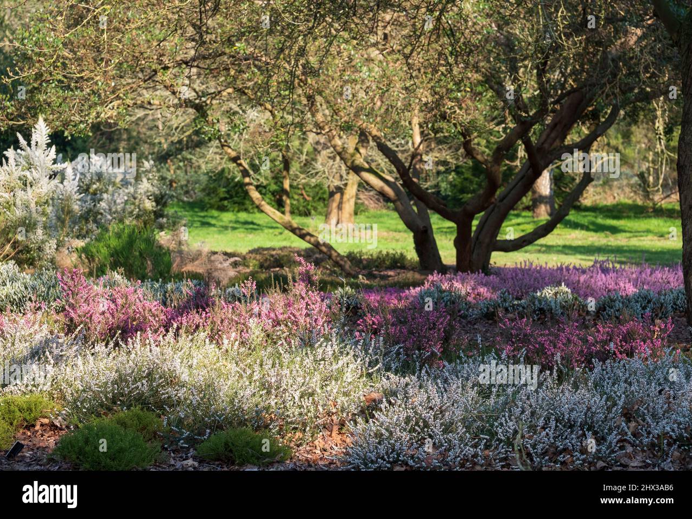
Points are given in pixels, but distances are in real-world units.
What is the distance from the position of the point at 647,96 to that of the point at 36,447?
30.0 ft

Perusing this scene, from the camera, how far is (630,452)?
4648 millimetres

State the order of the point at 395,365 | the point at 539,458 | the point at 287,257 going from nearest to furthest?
the point at 539,458 < the point at 395,365 < the point at 287,257

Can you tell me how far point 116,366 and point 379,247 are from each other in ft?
51.2

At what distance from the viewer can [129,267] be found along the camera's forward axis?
10.3 metres

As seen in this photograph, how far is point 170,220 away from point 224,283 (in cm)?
739

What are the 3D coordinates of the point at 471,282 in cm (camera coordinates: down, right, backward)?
(27, 152, -948)

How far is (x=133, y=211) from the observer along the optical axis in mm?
15237

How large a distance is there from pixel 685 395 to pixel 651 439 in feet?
1.69

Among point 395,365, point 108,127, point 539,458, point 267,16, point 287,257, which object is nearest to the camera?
point 539,458

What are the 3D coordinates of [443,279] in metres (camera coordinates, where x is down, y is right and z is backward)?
(0.25, 1.20, -9.73)

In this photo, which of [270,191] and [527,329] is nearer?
[527,329]

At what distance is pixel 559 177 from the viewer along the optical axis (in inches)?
1231

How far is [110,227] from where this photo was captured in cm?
1199

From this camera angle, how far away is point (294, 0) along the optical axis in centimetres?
776

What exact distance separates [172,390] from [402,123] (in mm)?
7009

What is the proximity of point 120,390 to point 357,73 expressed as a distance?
22.9ft

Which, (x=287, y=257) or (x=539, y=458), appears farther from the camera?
(x=287, y=257)

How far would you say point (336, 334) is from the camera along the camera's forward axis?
21.8 ft

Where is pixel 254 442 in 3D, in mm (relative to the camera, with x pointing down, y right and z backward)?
(1081, -541, -4634)

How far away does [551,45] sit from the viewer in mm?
9494

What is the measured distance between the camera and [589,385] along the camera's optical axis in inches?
209

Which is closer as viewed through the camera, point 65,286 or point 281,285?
point 65,286
